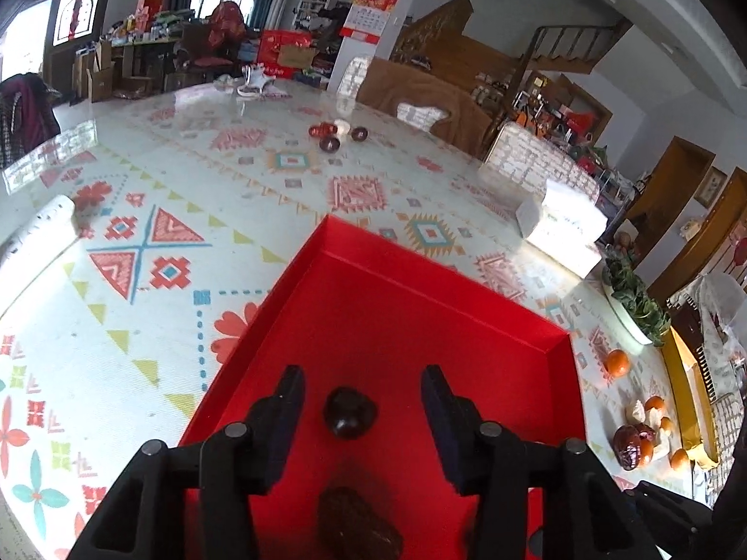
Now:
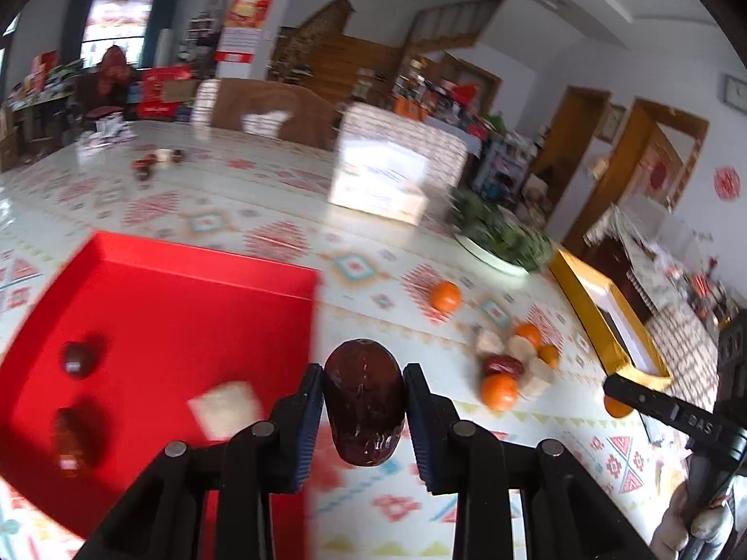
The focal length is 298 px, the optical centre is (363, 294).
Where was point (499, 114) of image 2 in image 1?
[605, 148]
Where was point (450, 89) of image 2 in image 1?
[565, 114]
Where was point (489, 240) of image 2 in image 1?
[633, 309]
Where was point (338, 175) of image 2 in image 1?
[540, 215]
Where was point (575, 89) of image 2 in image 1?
[681, 141]
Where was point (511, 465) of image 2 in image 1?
on the gripper
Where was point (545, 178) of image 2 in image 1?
[637, 225]
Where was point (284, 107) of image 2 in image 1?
[441, 106]
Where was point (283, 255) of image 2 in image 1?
[512, 295]
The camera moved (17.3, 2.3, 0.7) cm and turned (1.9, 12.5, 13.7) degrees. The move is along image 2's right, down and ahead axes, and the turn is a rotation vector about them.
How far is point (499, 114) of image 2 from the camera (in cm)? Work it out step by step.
In image 1: (605, 148)
Lens distortion: too large to triangulate
Depth ≈ 380.3 cm
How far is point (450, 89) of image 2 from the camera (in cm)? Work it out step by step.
In image 1: (565, 114)
Lens distortion: too large to triangulate
Depth ≈ 247.8 cm
